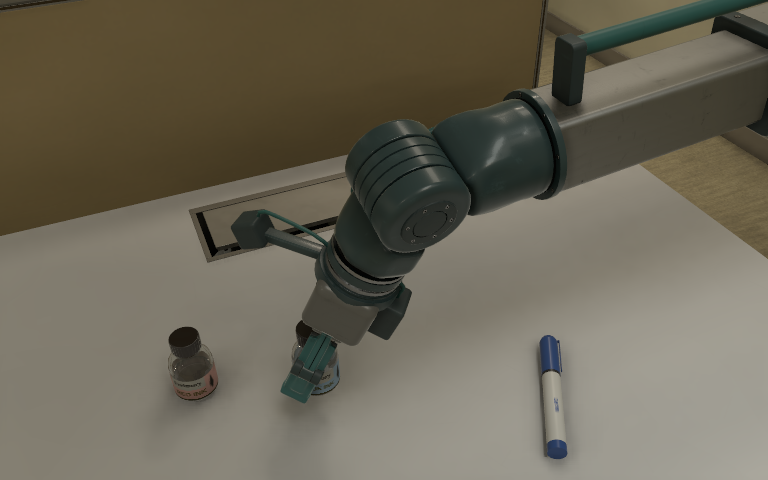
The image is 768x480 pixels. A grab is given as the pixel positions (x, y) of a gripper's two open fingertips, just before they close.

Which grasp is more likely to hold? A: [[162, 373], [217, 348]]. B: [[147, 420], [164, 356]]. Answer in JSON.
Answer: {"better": "A", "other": "slips"}

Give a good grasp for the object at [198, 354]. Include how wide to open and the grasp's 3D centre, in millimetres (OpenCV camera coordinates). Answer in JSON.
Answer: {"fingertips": [[169, 380], [212, 343]], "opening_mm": 55, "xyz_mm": [-181, 114, 666]}

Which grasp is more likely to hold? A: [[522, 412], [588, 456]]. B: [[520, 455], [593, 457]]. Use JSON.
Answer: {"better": "A", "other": "off_balance"}

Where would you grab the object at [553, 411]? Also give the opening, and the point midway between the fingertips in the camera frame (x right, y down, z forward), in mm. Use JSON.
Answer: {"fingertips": [[530, 394], [571, 398]], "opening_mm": 38, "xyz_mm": [158, 147, 668]}

